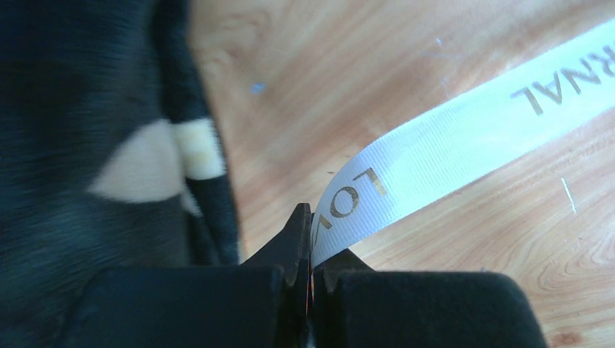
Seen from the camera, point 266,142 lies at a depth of 18.1 centimetres.
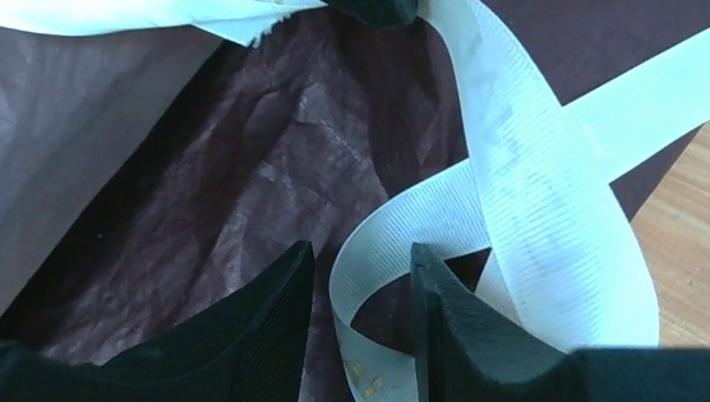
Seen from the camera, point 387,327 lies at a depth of 15.6 centimetres.
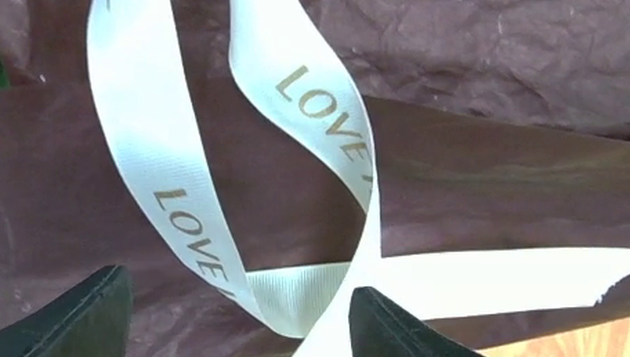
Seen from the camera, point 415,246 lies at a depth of 20.7 centimetres.
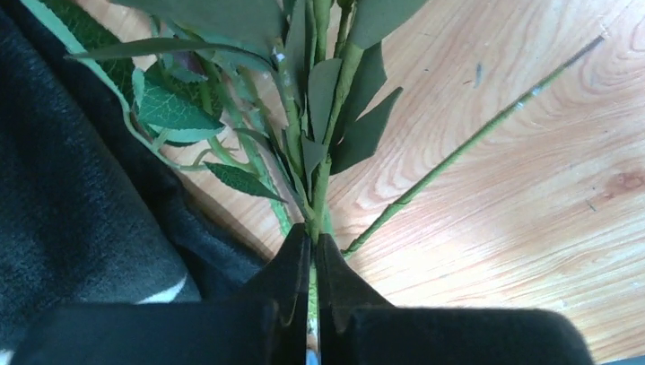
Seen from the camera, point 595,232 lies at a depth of 16.7 centimetres.
